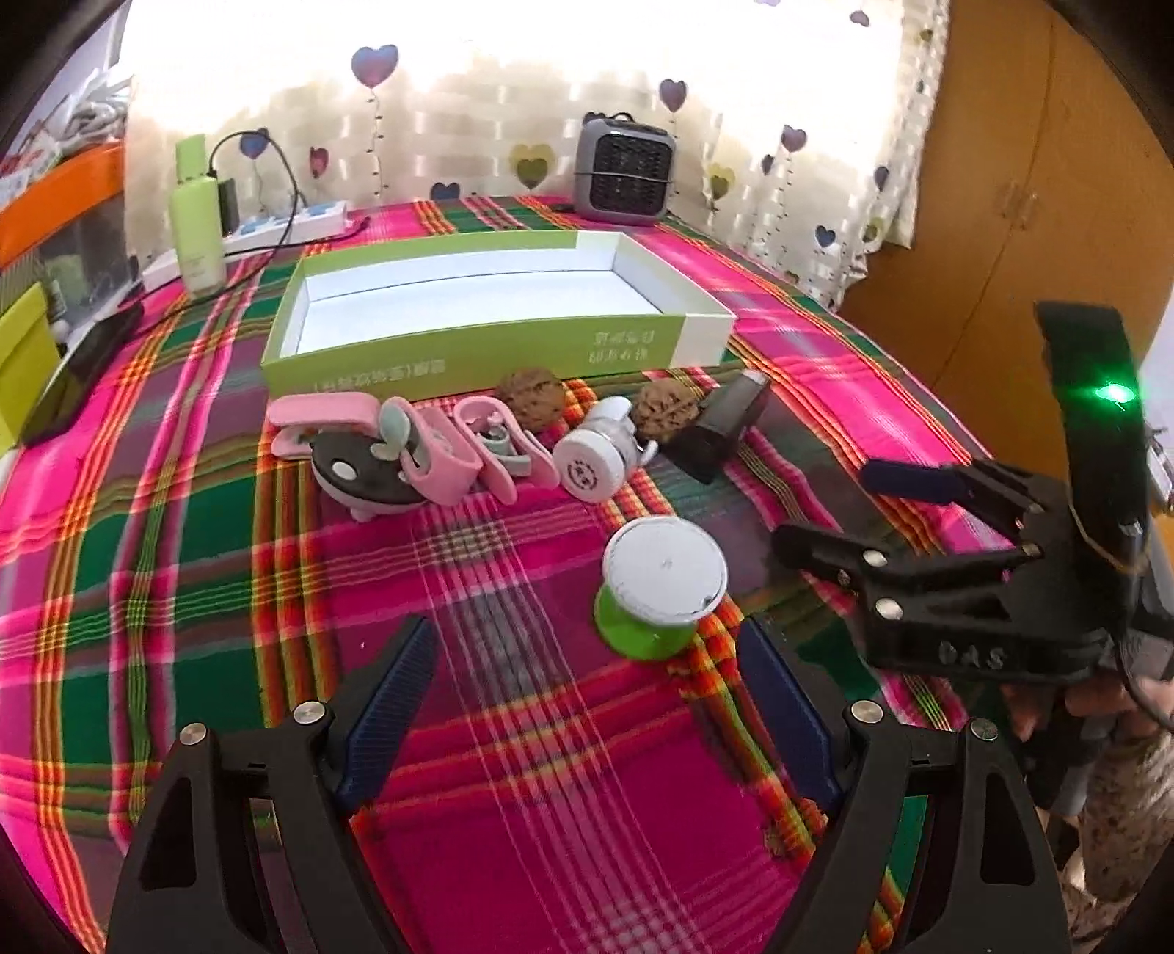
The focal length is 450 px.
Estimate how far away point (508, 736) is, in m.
0.11
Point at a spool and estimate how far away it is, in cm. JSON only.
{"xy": [660, 588], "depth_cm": 11.3}
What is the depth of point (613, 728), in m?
0.12
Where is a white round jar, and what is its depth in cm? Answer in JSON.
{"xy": [593, 459], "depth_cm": 15.2}
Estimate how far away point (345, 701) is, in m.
0.07
